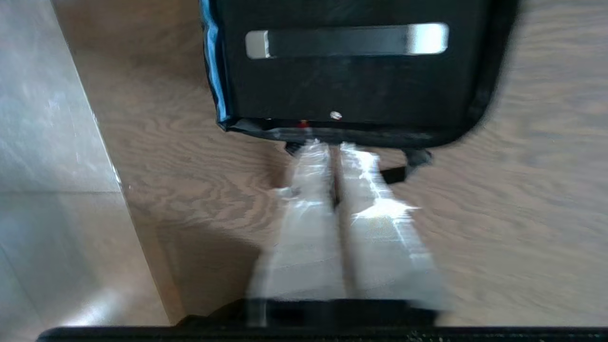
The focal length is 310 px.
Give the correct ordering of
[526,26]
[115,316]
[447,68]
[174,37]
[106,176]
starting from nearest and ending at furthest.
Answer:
[447,68], [526,26], [174,37], [106,176], [115,316]

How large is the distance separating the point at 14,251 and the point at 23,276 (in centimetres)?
10.2

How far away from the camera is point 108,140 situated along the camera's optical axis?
26.09 inches

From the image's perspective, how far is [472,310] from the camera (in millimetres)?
538

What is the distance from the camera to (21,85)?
691 millimetres

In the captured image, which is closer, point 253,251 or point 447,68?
point 447,68

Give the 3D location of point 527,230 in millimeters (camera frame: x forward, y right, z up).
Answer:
(460, 335, -88)

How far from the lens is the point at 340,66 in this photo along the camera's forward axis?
31.4cm

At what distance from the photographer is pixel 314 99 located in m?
0.334

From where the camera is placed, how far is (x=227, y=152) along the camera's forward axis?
57.7 centimetres

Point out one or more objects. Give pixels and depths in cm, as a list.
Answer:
- case (346,85): 31.9 cm
- bag (479,94): 28.0 cm

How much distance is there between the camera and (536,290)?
0.490m

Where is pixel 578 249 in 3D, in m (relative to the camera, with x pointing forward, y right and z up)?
(0.447, 0.401, -0.113)

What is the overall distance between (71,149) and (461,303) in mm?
891

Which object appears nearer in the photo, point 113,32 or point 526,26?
point 526,26

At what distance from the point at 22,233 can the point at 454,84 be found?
3.874 feet

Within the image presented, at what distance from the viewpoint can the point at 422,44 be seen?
0.917ft

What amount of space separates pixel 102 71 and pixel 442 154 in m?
0.655
